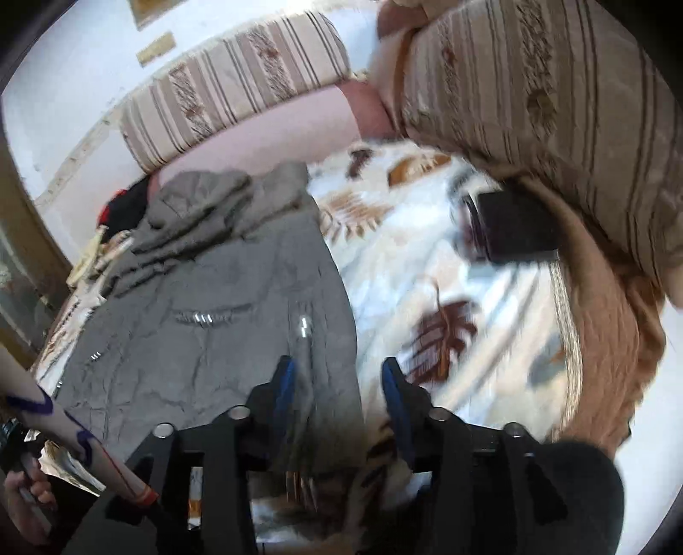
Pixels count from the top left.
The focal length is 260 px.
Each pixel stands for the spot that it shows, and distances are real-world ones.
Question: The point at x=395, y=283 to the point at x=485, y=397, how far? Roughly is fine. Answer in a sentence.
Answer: The straight-line distance between the point at x=395, y=283 and the point at x=485, y=397 is 0.12m.

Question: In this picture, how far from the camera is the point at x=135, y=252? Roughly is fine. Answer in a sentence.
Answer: The depth of the point at x=135, y=252 is 0.38m.

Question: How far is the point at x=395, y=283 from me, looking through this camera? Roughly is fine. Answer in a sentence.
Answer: Along the camera's viewing axis, the point at x=395, y=283 is 0.23m out.

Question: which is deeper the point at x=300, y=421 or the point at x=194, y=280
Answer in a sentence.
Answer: Depth comparison of the point at x=300, y=421 and the point at x=194, y=280: the farther is the point at x=194, y=280.

